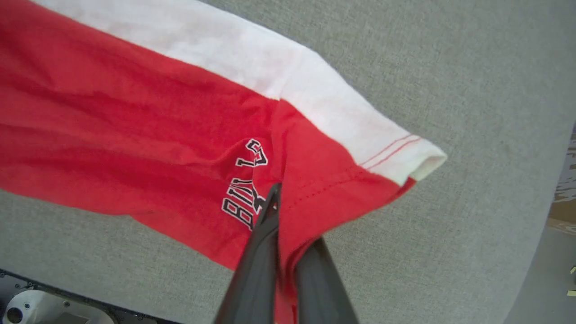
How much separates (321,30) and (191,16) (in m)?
0.08

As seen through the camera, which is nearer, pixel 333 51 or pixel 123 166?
pixel 123 166

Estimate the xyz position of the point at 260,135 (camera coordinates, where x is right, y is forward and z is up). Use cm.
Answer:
(-1.6, 14.0, 1.6)

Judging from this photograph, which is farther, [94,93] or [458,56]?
[458,56]

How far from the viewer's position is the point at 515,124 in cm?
20.5

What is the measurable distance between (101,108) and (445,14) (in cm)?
26.3

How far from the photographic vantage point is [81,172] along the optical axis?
129 millimetres

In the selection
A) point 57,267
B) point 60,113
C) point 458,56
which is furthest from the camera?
point 458,56

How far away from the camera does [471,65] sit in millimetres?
187

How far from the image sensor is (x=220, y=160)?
13.5 centimetres

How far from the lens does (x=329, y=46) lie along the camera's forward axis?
15.5 cm

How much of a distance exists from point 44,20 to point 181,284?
0.613 feet

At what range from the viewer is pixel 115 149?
12.8cm

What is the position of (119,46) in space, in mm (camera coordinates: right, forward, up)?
(-96, 124, 65)

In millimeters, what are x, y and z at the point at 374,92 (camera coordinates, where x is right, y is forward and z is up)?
(65, 165, 50)

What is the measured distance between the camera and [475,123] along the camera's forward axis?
19.0 centimetres

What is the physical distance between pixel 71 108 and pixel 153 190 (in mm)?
66

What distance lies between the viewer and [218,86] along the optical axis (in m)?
0.13

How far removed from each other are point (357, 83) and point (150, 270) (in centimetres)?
20.1

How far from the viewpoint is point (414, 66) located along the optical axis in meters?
0.17

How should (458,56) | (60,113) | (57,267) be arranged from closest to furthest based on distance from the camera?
(60,113), (57,267), (458,56)

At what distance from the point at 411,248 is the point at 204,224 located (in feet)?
0.55

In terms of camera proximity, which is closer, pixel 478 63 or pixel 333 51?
pixel 333 51
